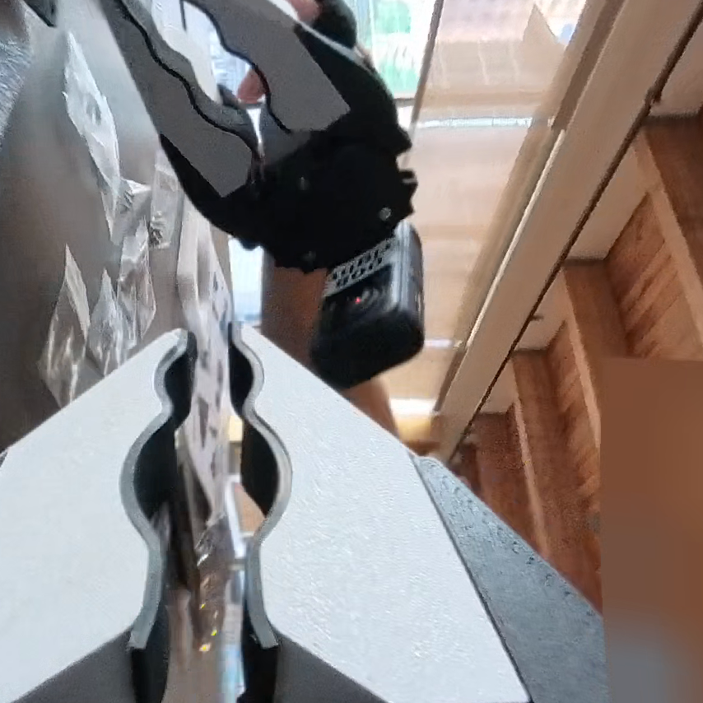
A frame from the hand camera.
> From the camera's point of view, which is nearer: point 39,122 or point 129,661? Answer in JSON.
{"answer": "point 129,661"}
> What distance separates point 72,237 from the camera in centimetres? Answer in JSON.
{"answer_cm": 25.7}
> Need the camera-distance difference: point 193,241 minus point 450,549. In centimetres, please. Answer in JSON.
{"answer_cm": 46.0}
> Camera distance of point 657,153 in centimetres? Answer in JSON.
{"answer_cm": 416.9}
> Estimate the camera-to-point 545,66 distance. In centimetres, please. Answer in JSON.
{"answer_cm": 414.6}
